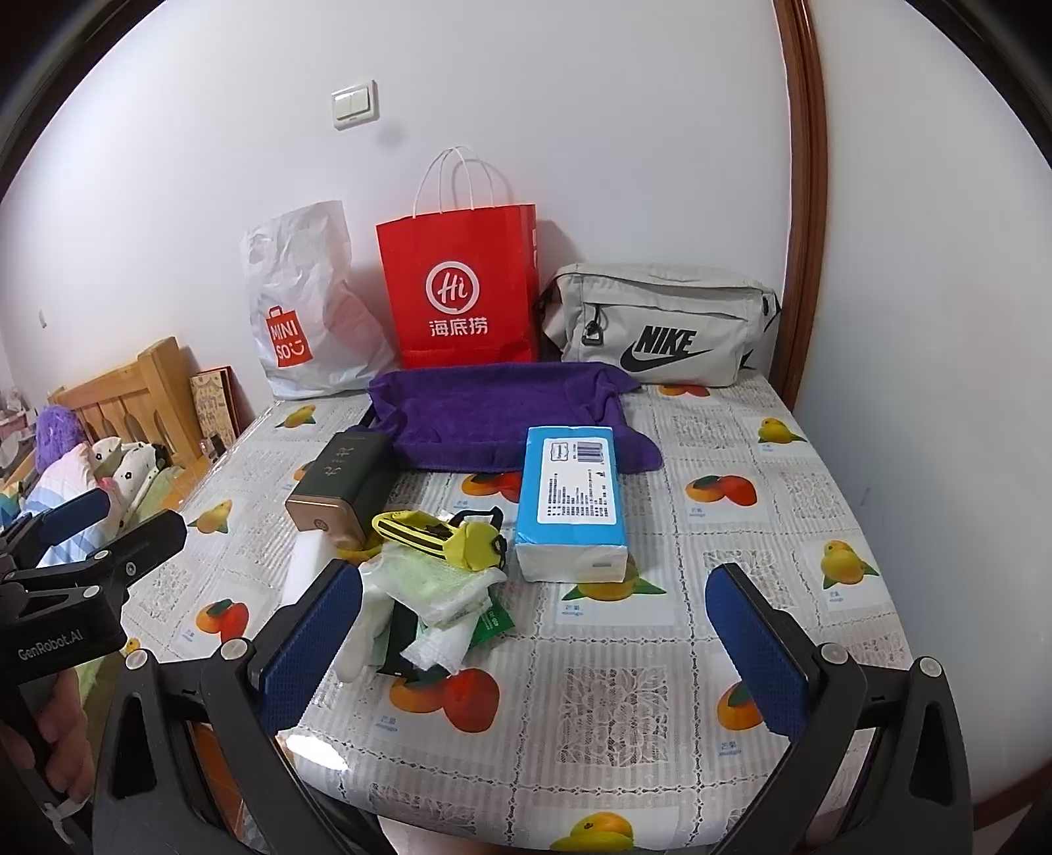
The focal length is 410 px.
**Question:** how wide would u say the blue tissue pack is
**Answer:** 8.5 cm.

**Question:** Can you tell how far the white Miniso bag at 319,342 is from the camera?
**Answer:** 55.5 cm.

